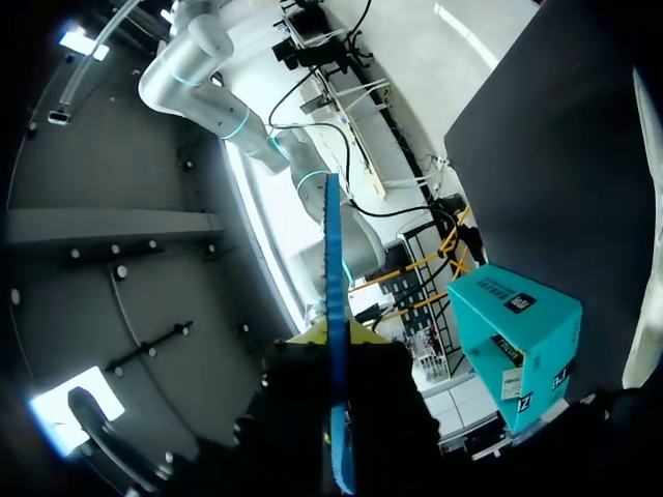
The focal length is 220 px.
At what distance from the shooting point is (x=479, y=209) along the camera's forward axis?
1.666ft

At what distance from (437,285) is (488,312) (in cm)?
289.1

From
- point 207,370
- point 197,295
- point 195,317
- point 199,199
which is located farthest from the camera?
point 199,199

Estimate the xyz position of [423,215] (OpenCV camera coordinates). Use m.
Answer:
(1.237, -0.396, 2.929)

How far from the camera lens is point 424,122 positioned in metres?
1.99

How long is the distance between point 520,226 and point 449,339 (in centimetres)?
337.0

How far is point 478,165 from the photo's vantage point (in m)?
0.42

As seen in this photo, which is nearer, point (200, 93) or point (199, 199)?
point (200, 93)

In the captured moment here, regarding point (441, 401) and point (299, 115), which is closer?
point (441, 401)

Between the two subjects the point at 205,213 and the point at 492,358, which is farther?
the point at 205,213

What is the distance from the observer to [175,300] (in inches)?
81.61

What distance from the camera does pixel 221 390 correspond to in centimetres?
202.5

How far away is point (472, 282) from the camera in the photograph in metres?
0.51

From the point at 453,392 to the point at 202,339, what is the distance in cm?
351.3

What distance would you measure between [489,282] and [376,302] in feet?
7.35

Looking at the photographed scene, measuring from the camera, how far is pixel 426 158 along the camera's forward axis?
2.49 metres

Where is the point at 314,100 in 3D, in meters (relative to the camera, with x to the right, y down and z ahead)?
(-0.293, -1.903, 2.457)

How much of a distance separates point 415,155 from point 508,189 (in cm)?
277.7

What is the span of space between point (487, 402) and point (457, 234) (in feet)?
7.48

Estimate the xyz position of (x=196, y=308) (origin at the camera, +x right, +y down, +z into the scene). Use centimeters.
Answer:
(-182.6, 84.0, 233.4)

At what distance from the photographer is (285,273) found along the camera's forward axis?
10.311ft

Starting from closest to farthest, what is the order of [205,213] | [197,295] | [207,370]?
[207,370] < [197,295] < [205,213]

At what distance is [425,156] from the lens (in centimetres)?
248.4
